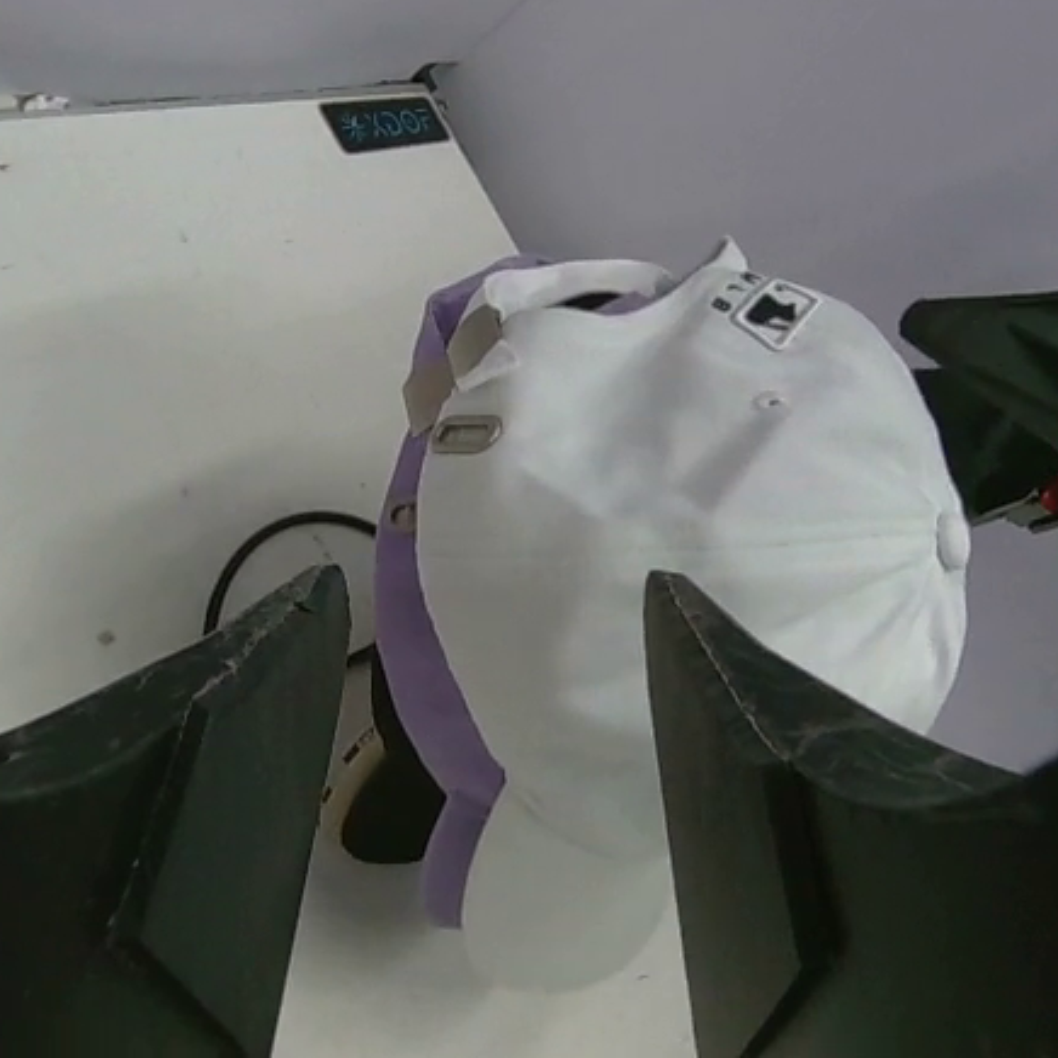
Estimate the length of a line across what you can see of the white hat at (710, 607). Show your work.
Real size: about 14.7 cm
Endpoints: (440, 640), (963, 578)
Apparent size = sqrt((963 - 440)^2 + (640 - 578)^2) = 527 px
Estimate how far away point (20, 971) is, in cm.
6.0
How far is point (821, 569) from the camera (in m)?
0.235
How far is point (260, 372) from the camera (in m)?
0.463
